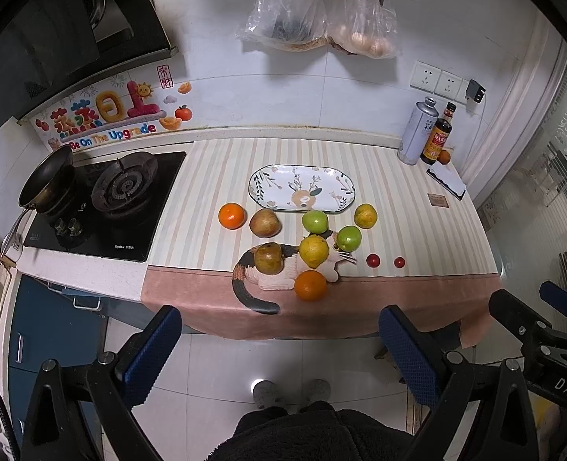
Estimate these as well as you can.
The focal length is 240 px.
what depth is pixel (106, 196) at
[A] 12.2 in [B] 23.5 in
B
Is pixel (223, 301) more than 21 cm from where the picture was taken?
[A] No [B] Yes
B
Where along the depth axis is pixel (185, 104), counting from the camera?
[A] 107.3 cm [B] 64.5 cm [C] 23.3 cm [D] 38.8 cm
B
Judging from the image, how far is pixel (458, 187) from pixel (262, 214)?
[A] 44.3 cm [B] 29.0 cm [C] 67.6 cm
C
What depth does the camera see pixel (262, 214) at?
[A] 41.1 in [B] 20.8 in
B
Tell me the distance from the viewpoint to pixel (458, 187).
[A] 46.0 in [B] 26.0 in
B
